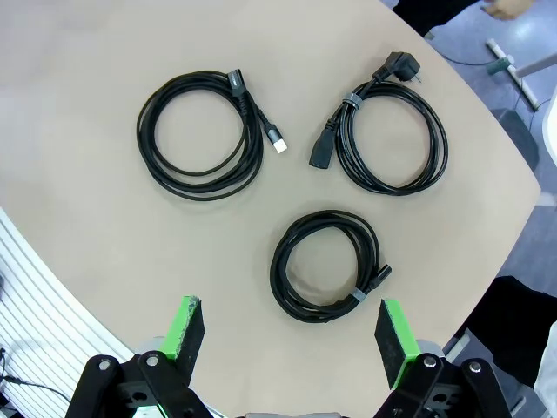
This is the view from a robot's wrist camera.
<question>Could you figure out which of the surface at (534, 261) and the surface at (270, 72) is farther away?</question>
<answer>The surface at (534, 261).</answer>
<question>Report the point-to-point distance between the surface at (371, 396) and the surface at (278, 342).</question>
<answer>17.2 centimetres.</answer>
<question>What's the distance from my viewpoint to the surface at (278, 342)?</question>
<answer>38.2 centimetres.</answer>
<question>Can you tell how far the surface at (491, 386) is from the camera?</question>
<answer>7.1 centimetres.</answer>
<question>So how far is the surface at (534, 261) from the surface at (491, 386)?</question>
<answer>199.1 centimetres.</answer>
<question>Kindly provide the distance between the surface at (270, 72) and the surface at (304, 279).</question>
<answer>26.0 centimetres.</answer>
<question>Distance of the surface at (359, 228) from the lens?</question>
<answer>36.8 centimetres.</answer>
